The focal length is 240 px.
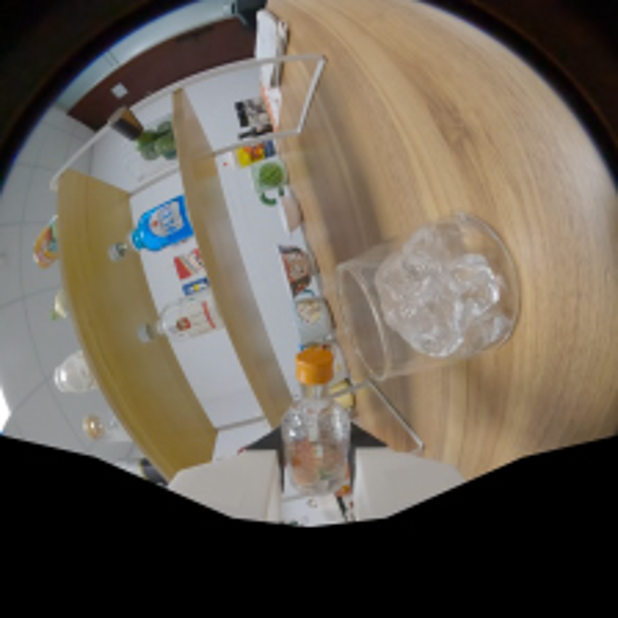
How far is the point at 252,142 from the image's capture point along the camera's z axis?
31.2cm

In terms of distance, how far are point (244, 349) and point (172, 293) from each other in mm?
2071

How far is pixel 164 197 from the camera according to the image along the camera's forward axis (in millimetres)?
1689

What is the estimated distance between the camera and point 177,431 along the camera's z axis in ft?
0.918

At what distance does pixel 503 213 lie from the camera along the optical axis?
0.079m

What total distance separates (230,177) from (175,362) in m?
1.916

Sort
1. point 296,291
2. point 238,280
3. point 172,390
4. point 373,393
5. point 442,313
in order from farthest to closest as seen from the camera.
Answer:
point 296,291
point 373,393
point 172,390
point 238,280
point 442,313

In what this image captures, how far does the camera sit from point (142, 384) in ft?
0.801

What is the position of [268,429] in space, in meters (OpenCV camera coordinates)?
(-0.276, 0.814, 1.502)

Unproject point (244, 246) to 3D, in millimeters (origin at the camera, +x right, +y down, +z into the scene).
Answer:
(-541, -531, 1911)

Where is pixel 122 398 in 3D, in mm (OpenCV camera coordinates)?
(-208, 98, 194)

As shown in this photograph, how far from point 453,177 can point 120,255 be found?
10.72 inches

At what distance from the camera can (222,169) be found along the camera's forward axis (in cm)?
172.8

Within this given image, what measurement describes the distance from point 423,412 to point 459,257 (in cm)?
21.3

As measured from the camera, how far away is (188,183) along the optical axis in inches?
5.88

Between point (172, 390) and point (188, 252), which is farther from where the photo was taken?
point (188, 252)

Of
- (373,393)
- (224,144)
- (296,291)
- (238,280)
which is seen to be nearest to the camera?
(238,280)

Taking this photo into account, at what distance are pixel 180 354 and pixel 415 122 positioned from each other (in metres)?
2.355

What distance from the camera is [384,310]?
3.64 inches

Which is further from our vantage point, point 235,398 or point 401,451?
point 235,398

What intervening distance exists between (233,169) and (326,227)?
1856mm

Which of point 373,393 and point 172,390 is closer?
point 172,390

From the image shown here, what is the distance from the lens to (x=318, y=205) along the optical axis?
40.1cm
